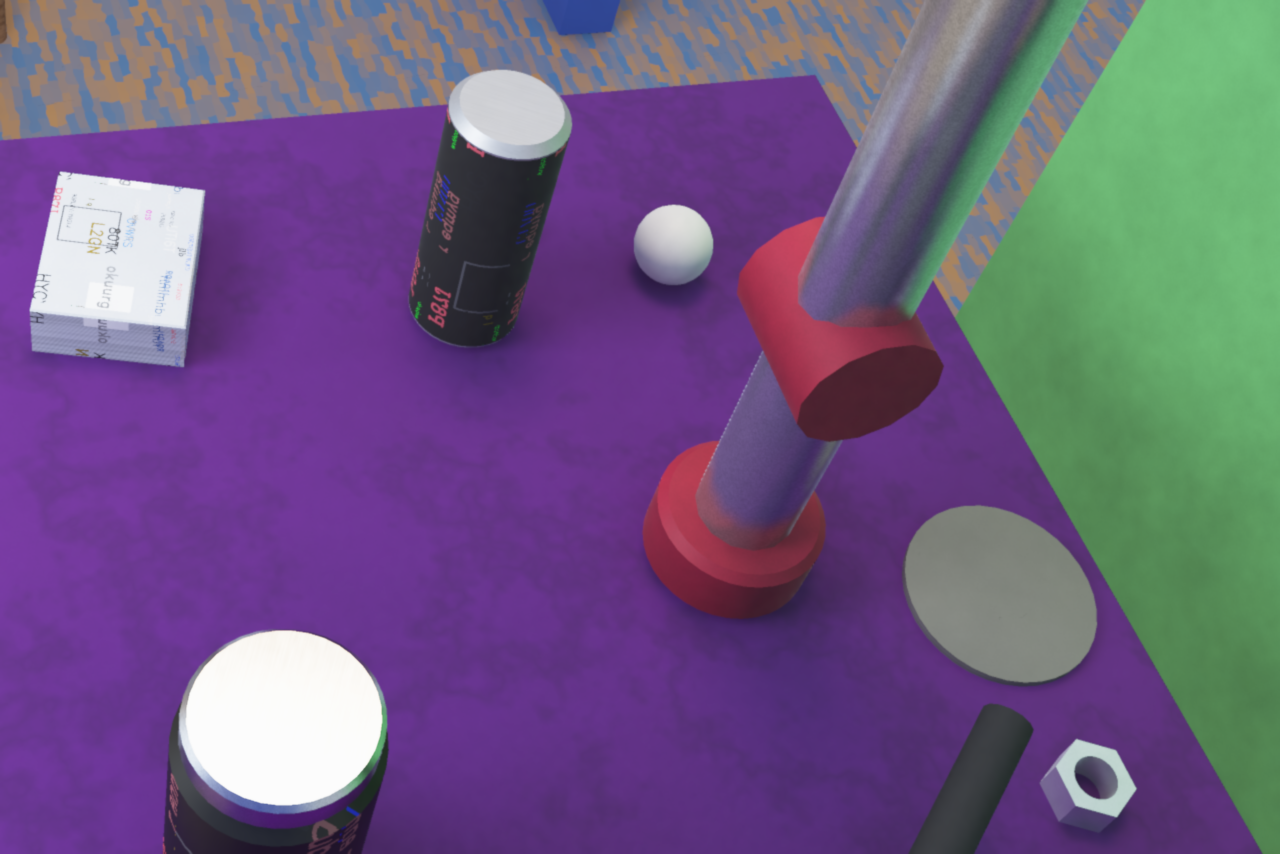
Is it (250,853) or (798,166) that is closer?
(250,853)

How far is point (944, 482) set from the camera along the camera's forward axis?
0.831 meters

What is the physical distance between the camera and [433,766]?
67.8cm

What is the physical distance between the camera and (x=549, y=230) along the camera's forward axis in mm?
867

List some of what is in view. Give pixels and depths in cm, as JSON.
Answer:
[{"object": "can", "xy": [487, 206], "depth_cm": 72.8}, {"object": "ball", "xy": [673, 245], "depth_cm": 83.4}]

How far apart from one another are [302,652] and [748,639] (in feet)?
0.872

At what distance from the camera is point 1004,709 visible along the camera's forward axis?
67.0 centimetres

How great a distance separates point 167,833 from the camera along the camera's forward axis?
560 millimetres

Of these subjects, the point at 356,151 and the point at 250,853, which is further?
the point at 356,151

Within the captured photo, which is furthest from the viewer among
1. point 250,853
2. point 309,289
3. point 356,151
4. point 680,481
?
point 356,151

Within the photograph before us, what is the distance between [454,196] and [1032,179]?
144.1 cm

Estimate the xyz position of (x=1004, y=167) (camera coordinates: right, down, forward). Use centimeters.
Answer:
(43.9, -31.2, 204.9)

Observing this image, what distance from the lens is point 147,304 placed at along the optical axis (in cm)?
74.2

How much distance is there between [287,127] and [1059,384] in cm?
59.8

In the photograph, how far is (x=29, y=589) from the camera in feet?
2.234

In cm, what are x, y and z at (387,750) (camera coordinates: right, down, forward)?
(-8.1, 10.3, 54.3)

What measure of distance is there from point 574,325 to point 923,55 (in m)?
0.332

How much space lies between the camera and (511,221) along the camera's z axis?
2.418ft
